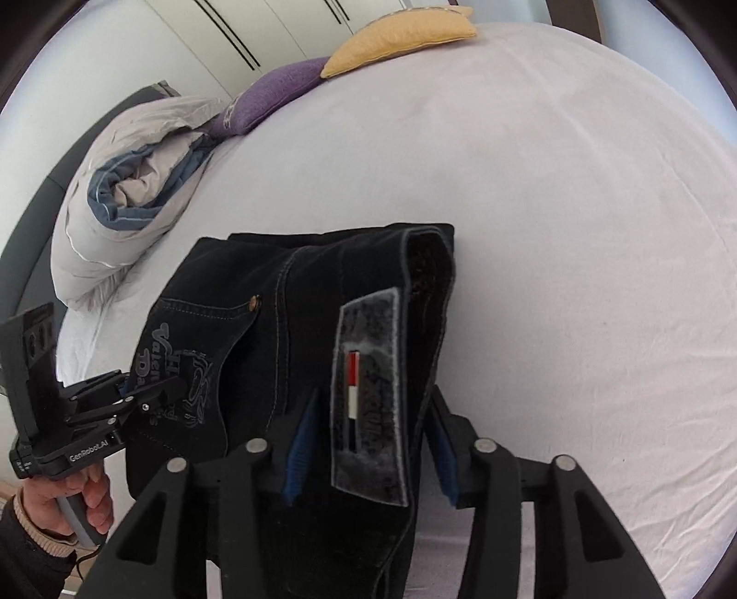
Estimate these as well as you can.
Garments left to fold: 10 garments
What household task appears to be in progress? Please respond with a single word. Folding
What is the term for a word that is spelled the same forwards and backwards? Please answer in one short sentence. Such a word is called a palindrome.
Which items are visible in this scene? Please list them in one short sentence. The scene shows a black garment, a white bed sheet, a purple pillow, a yellow pillow, a bundled duvet, white cabinets and black grippers, one of them held by a hand.
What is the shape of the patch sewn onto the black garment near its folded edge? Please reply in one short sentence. The patch is roughly rectangular.
Could you estimate how far the white bed sheet located at 575,230 is from the camera in inches? Around 5.0 inches.
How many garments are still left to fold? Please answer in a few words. 10 garments
